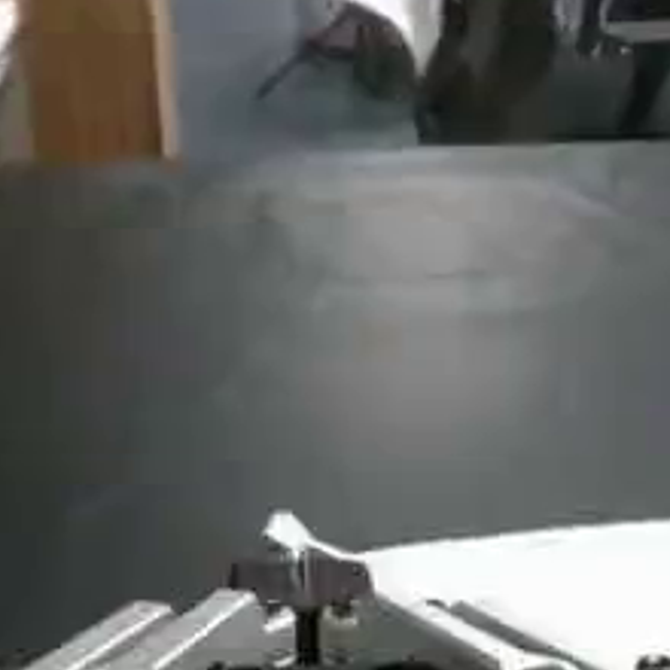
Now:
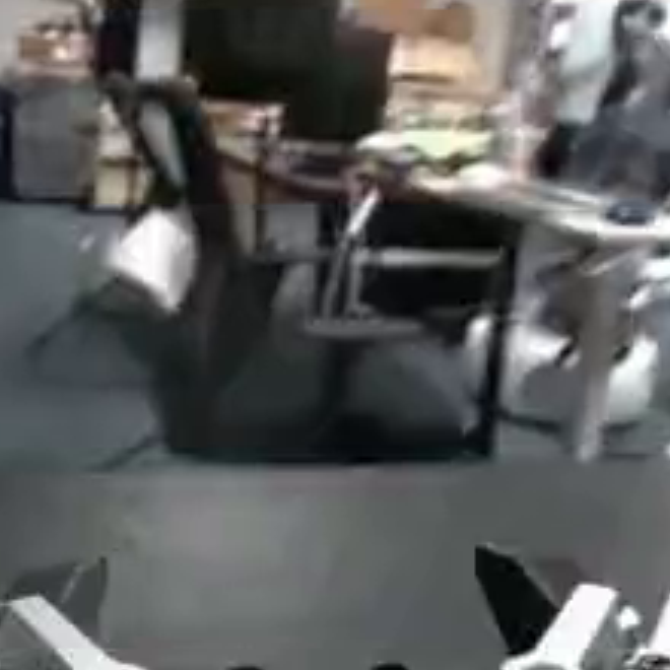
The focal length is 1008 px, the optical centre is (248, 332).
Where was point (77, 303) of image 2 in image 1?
[302, 43]
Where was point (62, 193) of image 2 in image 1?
out of view
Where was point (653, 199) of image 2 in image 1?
out of view
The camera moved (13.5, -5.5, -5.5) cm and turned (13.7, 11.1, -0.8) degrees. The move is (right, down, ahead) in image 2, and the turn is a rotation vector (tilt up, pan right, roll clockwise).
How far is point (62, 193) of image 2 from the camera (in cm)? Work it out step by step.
Same point in image 1: out of view, so can't triangulate
Depth ≈ 609.5 cm
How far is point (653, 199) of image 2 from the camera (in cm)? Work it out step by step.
Same point in image 1: out of view, so can't triangulate
Depth ≈ 187.3 cm
